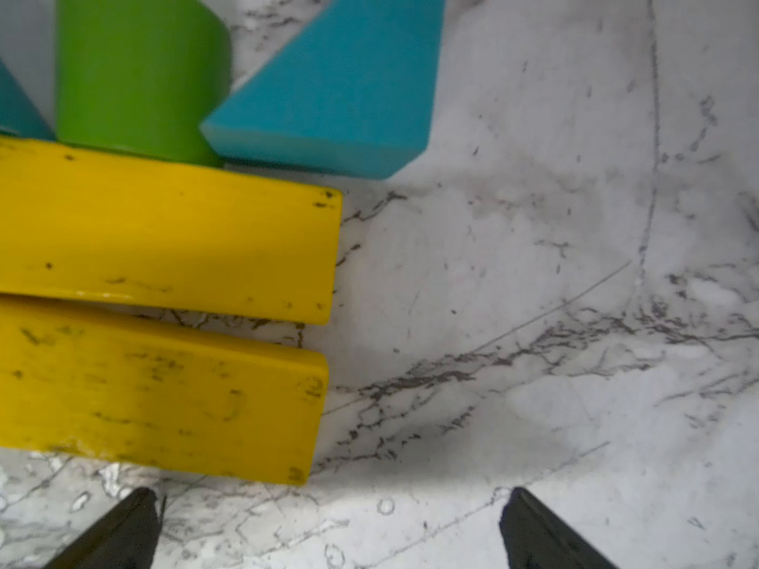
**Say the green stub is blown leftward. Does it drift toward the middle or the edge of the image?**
the edge

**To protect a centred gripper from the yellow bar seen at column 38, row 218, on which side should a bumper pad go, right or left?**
left

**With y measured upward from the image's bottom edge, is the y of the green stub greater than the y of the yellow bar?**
yes

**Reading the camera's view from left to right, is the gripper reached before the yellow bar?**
no

